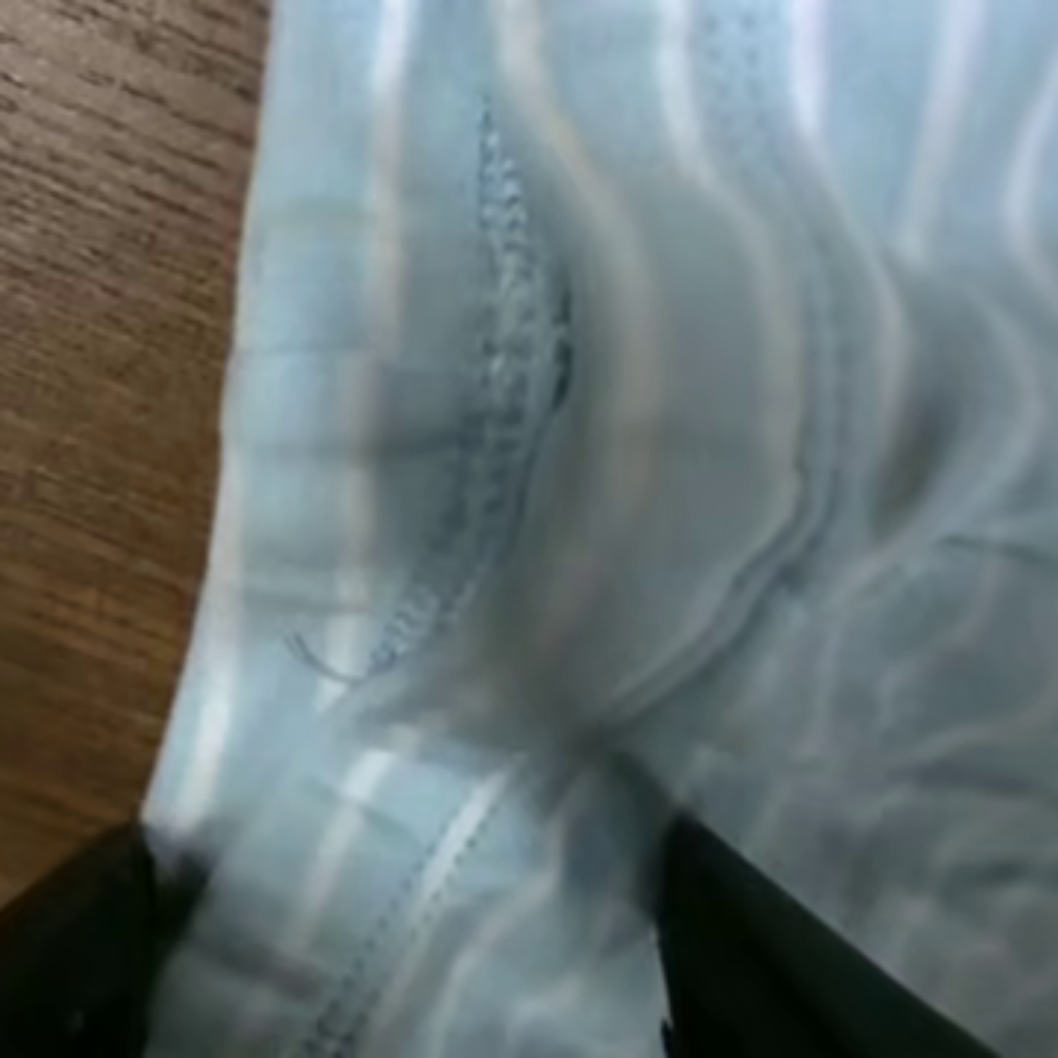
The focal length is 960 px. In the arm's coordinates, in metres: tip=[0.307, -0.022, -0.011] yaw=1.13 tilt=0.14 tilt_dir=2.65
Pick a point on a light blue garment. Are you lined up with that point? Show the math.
Light blue garment: pixel (786, 412)
Going straight down, the gripper lands at: (404, 869)
Offset right in the image ≈ 0.033 m
Offset up in the image ≈ 0.045 m
Image right, in the arm's axes = (cos(yaw), sin(yaw)) = (cos(1.13), sin(1.13)) = (0.427, 0.904)
Image up, in the arm's axes = (-sin(yaw), cos(yaw)) = (-0.904, 0.427)
Move = offset right × image right + offset up × image up = 0.033 × (0.427, 0.904) + 0.045 × (-0.904, 0.427) = (-0.027, 0.049) m
New position = tip + move = (0.307, -0.022) + (-0.027, 0.049) = (0.280, 0.027) m
Length of the move = √((-0.027)² + 0.049²) = 0.056 m
Lined up (within 0.02 m)? 0.056 ≥ 0.02, so no
